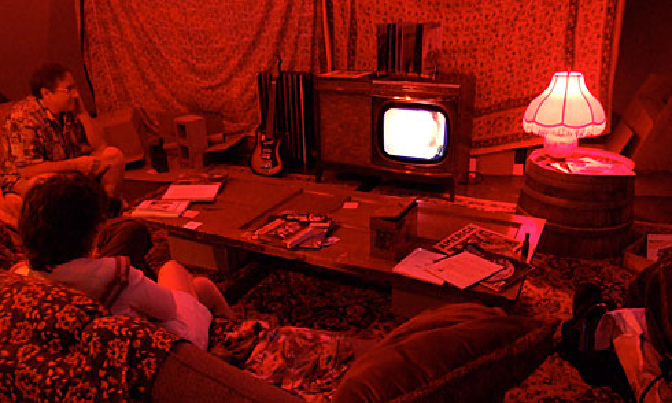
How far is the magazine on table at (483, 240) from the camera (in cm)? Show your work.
Opposite edges: (433, 247), (521, 251)
Physical span: about 34.0 cm
Apparent span = sqrt((521 - 433)^2 + (251 - 247)^2) = 88 px
Focal length: about 530 px
Distance = focal length * physical span / apparent span = 530 * 34.0 / 88 = 204.8 cm
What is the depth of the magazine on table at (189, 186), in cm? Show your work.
Opposite edges: (161, 197), (226, 178)
Physical span: about 34.6 cm
Apparent span = sqrt((226 - 161)^2 + (197 - 178)^2) = 68 px
Distance = focal length * physical span / apparent span = 530 * 34.6 / 68 = 269.7 cm
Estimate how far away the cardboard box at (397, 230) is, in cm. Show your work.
Opposite edges: (395, 205), (395, 261)
Physical span: about 20.9 cm
Apparent span = 261 - 205 = 56 px
Distance = focal length * physical span / apparent span = 530 * 20.9 / 56 = 197.8 cm
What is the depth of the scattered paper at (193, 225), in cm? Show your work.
Opposite edges: (182, 226), (202, 224)
Physical span: about 8.8 cm
Apparent span = sqrt((202 - 182)^2 + (226 - 224)^2) = 20 px
Distance = focal length * physical span / apparent span = 530 * 8.8 / 20 = 233.2 cm
